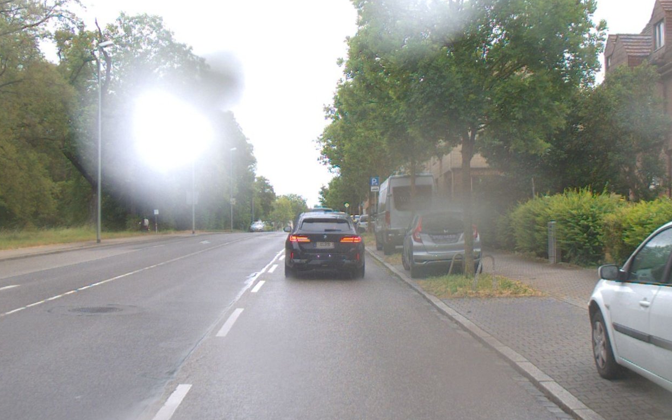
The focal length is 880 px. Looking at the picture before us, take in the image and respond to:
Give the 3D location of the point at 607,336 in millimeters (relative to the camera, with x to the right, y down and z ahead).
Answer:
(2493, 1101, 8061)

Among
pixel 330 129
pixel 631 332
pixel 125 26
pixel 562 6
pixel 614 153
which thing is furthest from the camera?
pixel 125 26

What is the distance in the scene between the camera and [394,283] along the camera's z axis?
62.5 feet

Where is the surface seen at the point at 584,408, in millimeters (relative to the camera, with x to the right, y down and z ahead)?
(1981, 1508, 7007)

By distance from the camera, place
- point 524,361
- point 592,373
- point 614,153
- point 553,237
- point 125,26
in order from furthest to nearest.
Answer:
point 125,26
point 614,153
point 553,237
point 524,361
point 592,373

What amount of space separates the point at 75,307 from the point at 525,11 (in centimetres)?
955

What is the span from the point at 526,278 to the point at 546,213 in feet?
17.5

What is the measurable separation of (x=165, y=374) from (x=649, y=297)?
14.2ft

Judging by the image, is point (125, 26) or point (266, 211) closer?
point (266, 211)

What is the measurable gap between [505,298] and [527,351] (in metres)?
5.43

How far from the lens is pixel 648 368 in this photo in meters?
7.04

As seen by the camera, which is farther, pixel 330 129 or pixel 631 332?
pixel 330 129

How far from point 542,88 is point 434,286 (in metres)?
4.21

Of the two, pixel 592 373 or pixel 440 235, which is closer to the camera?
pixel 592 373

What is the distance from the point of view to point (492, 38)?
1766cm

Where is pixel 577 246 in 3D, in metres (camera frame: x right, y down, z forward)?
(5.76, 0.84, 20.94)

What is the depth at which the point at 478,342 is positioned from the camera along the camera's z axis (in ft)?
34.8

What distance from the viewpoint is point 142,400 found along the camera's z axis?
709cm

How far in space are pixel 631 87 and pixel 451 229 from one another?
10043 millimetres

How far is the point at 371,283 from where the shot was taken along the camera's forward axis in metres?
19.1

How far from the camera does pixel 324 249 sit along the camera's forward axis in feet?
64.3

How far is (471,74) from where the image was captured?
17.1 meters

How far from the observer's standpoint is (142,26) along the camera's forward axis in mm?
77824
